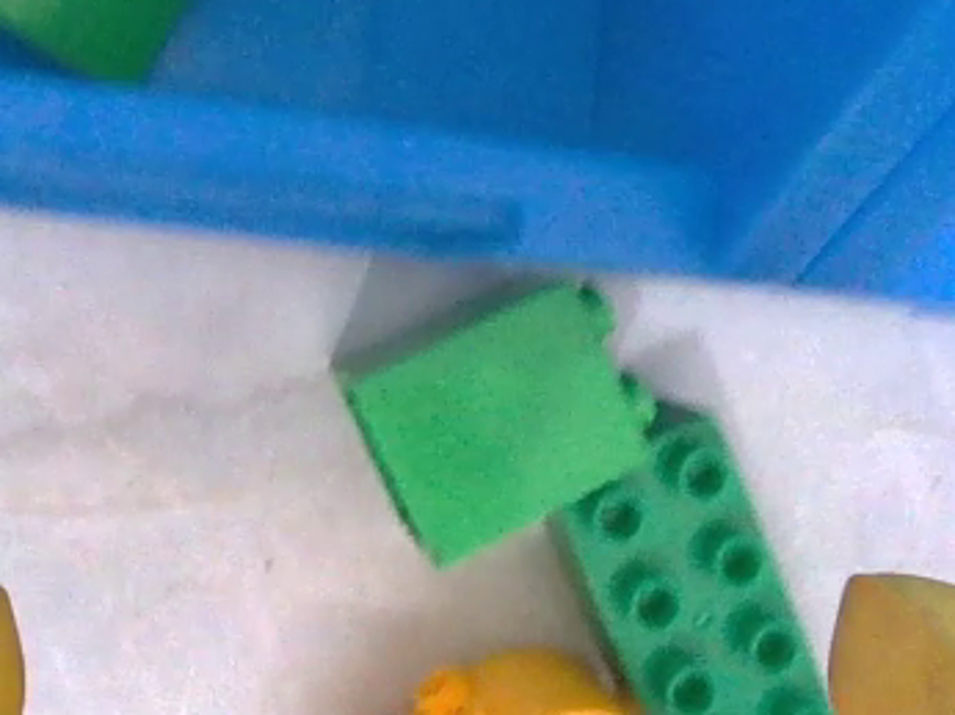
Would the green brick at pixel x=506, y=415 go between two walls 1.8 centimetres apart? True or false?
False
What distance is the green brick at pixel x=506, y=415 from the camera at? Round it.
16 centimetres
